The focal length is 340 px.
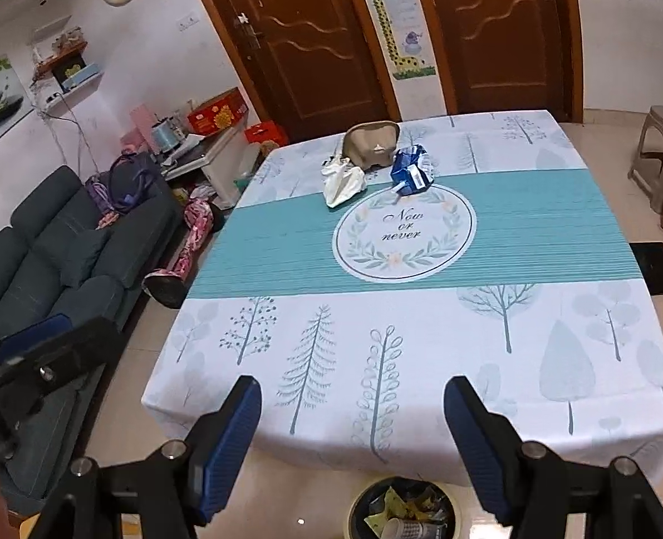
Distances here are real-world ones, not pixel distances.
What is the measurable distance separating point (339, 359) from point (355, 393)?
4.7 cm

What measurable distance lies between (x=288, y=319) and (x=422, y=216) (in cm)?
23.5

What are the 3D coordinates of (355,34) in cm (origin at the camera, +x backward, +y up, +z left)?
(-178.3, 149.6, -12.5)

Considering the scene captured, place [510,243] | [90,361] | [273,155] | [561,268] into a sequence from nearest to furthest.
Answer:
[90,361]
[561,268]
[510,243]
[273,155]

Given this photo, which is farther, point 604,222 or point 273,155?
point 273,155

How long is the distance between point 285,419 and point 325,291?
0.171 meters

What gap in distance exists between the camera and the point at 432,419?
27.9 centimetres

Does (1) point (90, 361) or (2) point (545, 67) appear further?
(2) point (545, 67)

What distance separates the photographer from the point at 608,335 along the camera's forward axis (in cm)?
25.5

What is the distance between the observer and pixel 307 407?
0.333 meters

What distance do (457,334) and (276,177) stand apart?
1.731 feet

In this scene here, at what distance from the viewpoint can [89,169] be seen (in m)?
2.041

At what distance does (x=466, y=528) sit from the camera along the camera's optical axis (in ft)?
2.080

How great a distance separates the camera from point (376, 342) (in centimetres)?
35.8

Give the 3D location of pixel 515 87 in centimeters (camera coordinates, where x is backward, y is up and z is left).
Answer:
(-178.0, 123.4, -118.3)

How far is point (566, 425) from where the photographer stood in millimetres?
222

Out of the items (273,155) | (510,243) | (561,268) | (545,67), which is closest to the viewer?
(561,268)

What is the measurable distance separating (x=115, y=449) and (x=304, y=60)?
8.155 ft

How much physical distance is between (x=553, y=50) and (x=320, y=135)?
1.773 m

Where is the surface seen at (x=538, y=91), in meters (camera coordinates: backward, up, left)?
(-1.743, 1.224, -1.352)

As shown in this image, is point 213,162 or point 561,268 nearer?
point 561,268

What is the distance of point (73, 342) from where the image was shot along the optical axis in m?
0.098

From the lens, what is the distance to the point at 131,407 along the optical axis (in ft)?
4.261
